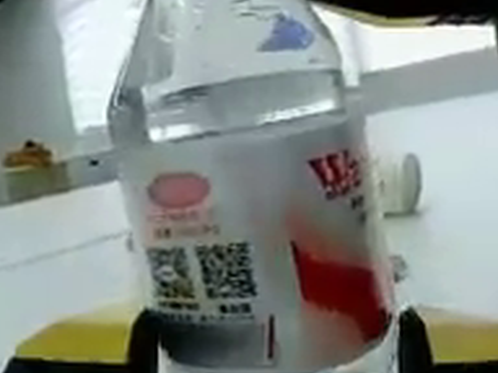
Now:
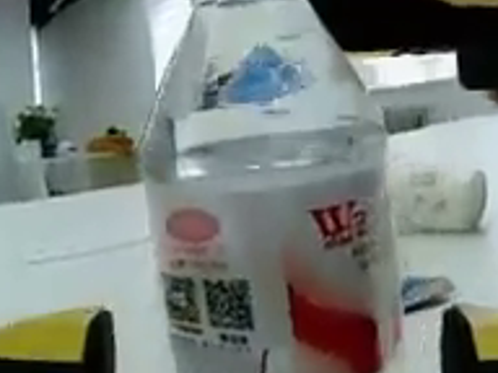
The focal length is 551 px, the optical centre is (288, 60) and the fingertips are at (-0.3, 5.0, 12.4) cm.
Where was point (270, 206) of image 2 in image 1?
[265, 159]
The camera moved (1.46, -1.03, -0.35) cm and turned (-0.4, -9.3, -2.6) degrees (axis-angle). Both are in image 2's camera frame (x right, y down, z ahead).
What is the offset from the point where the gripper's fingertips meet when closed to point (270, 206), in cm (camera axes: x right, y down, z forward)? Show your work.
In image 1: (265, 159)
Lens distortion: small
With the camera's turn undone = (265, 159) rotated by (0.4, 9.3, 2.6) degrees = (350, 156)
Disparity in x = 350 - 270 = 80 px
Pixels from centre = 350 - 288 = 62 px
Depth = (focal length * move right - pixels from centre * move ahead) / disparity = (551 * 1.46 - 62 * (-0.35)) / 80 = (804.46 - (-21.7)) / 80 = 826.16 / 80 = 10.3 cm
Right of the camera = (x - centre x) * depth / focal length = (270 - 288) * 10.3 / 551 = -0.3 cm
Down from the camera = (y - centre y) * depth / focal length = (206 - 60) * 10.3 / 551 = 2.7 cm
Offset = (right, down, depth) - fingertips = (-0.3, 2.7, 10.3) - (-0.3, 5.0, 12.4) = (0.0, -2.3, -2.1) cm
Would the fingertips close on that exact spot? no
